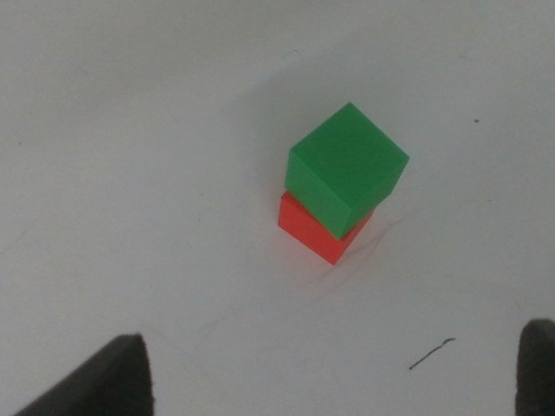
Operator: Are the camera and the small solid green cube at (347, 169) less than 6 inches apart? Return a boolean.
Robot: False
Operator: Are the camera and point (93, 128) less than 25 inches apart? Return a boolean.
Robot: True
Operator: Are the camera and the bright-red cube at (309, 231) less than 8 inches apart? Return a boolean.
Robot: False
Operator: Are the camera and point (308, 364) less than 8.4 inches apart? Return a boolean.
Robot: False
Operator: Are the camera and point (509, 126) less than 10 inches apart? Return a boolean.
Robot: False
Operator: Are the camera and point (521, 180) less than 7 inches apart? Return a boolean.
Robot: False
